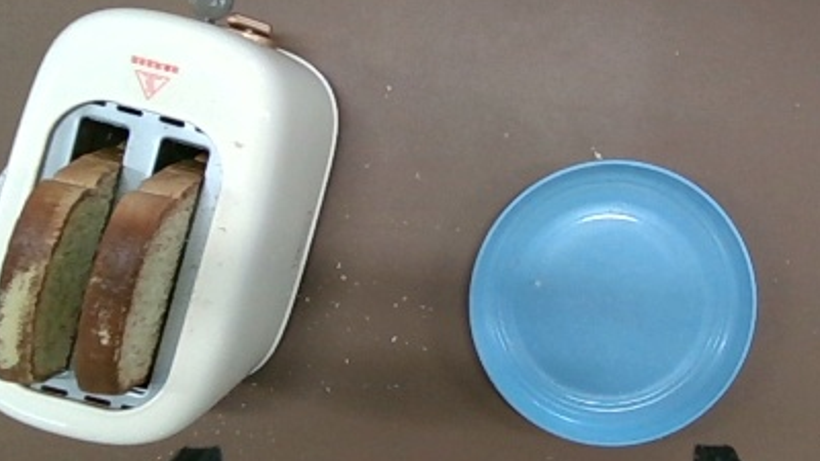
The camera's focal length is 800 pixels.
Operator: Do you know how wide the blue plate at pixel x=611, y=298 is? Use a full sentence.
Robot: Measured across, the blue plate at pixel x=611, y=298 comes to 19.8 cm.
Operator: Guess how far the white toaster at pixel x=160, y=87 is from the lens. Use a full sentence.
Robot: Looking through the camera, the white toaster at pixel x=160, y=87 is about 39.3 cm away.
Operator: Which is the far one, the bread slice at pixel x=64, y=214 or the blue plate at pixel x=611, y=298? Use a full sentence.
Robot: Given the bread slice at pixel x=64, y=214 and the blue plate at pixel x=611, y=298, the farther one from the lens is the blue plate.
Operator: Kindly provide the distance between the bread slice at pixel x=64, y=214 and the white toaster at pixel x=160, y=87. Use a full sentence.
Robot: The white toaster at pixel x=160, y=87 lies at a distance from the bread slice at pixel x=64, y=214 of about 7.9 cm.
